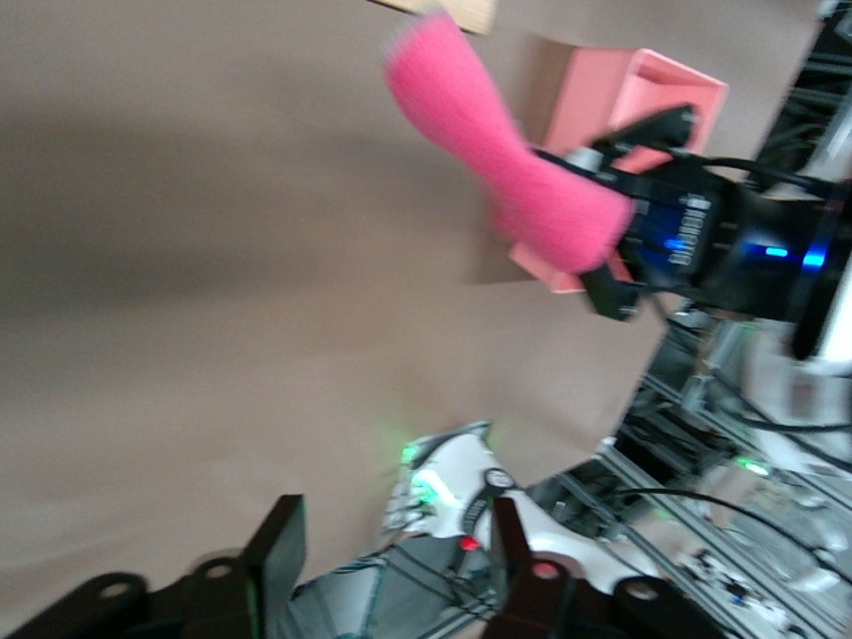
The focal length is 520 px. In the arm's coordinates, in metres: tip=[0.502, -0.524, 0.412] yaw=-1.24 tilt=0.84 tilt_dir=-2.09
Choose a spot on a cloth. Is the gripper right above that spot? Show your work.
Cloth: pixel (498, 161)
Spot straight below the gripper: (127, 168)
Offset right in the picture ≈ 0.113 m
Offset up in the picture ≈ 0.065 m
Picture right, in the arm's axes = (cos(yaw), sin(yaw)) = (cos(-1.24), sin(-1.24)) = (0.325, -0.946)
Picture up, in the arm's axes = (-sin(yaw), cos(yaw)) = (0.946, 0.325)
Move = offset right × picture right + offset up × picture up = 0.113 × (0.325, -0.946) + 0.065 × (0.946, 0.325) = (0.098, -0.086) m
Goal = tip + move = (0.502, -0.524) + (0.098, -0.086) = (0.600, -0.610) m
Distance to move = √(0.098² + (-0.086)²) = 0.130 m
Lined up (within 0.02 m)? 0.130 ≥ 0.02, so no
